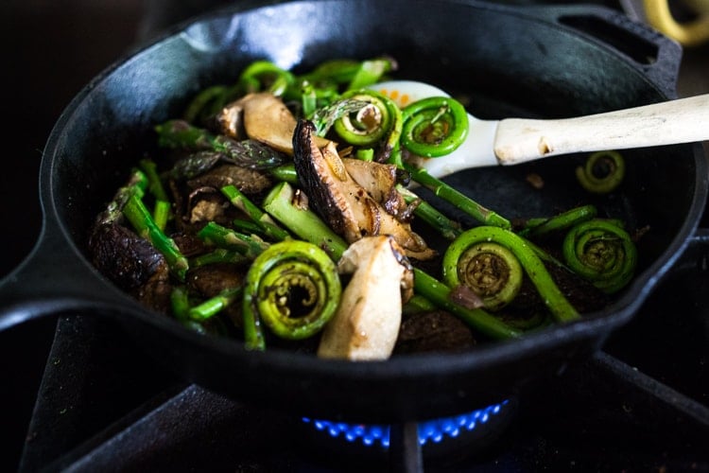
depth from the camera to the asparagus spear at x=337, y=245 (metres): 0.43
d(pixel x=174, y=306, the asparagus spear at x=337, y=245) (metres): 0.07
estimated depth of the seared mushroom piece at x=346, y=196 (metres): 0.43
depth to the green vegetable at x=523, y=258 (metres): 0.42
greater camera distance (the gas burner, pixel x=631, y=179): pixel x=631, y=179
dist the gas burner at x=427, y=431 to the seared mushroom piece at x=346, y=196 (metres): 0.10
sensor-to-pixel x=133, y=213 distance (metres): 0.45
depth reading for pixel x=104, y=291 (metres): 0.36
